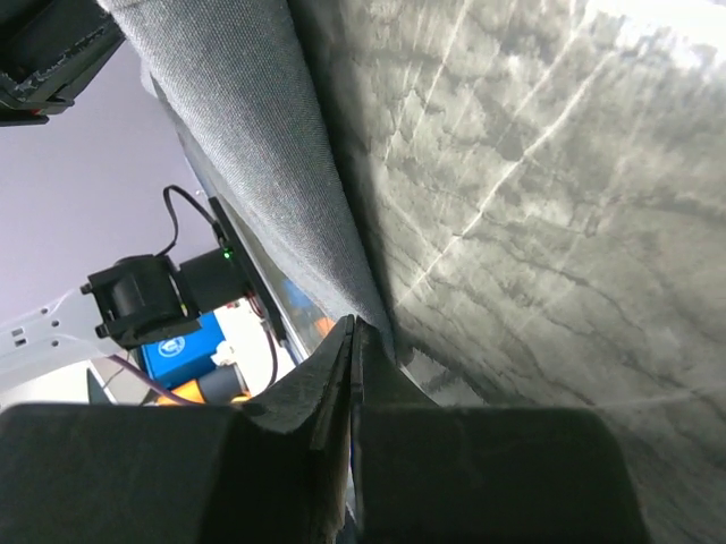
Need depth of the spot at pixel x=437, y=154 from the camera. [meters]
About 0.076m.
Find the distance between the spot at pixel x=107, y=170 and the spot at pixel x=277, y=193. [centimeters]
That's roughly 66.4cm.
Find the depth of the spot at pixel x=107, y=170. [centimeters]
About 64.8cm from the camera.
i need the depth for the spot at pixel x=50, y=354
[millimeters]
Approximately 406mm.
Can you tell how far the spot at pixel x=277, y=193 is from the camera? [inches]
Somewhere near 4.3in.
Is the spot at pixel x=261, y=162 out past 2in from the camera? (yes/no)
yes
